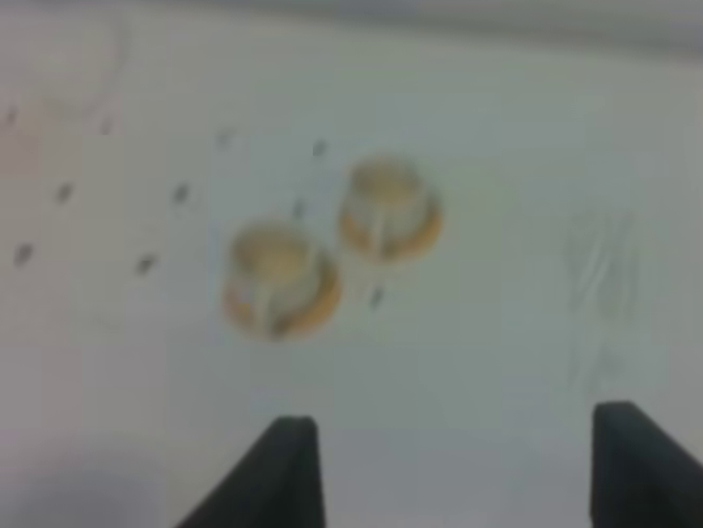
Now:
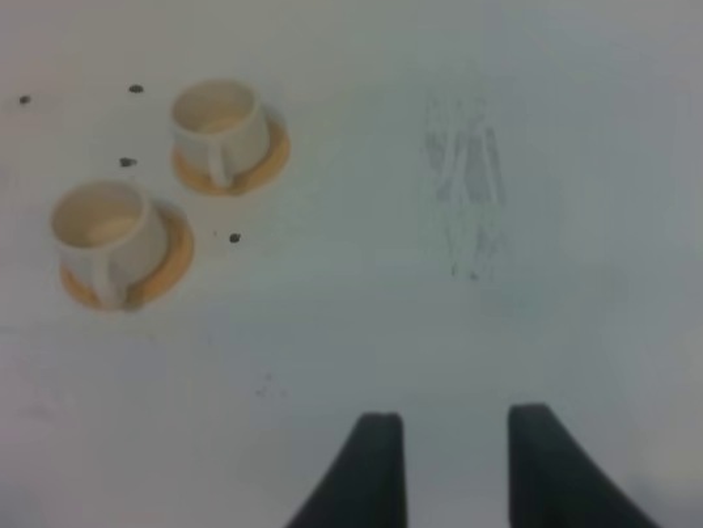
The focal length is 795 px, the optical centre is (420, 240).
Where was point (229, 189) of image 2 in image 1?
[382, 252]
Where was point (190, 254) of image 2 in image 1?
[337, 302]
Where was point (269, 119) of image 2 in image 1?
[428, 199]
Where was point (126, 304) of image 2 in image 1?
[273, 333]
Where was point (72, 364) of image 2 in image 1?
[218, 375]
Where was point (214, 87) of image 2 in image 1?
[389, 161]
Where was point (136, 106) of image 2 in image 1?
[317, 165]
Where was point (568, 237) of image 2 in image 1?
[690, 368]
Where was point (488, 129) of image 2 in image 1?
[629, 250]
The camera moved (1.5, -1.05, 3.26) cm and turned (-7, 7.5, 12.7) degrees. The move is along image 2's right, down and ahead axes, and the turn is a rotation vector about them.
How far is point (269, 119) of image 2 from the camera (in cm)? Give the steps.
In image 1: (428, 199)
Lens distortion: small
Corrected for the turn = (428, 199) rotated by (7, -7.5, -12.7) degrees = (303, 111)
Disparity in x = 303 − 269 = 34 px
Pixels from centre = 303 − 420 = -117 px
Depth = (focal length × move right − pixels from centre × move ahead) ÷ disparity = (795 × 1.5 − (-117) × 3.26) ÷ 34 = (1192.5 − (-381.42)) ÷ 34 = 1573.92 ÷ 34 = 46.3 cm
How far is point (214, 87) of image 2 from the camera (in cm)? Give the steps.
In image 1: (389, 161)
Lens distortion: small
Corrected for the turn = (389, 161) rotated by (7, -7.5, -12.7) degrees = (254, 81)
Disparity in x = 254 − 214 = 40 px
Pixels from centre = 254 − 420 = -166 px
Depth = (focal length × move right − pixels from centre × move ahead) ÷ disparity = (795 × 1.5 − (-166) × 3.26) ÷ 40 = (1192.5 − (-541.16)) ÷ 40 = 1733.66 ÷ 40 = 43.3 cm
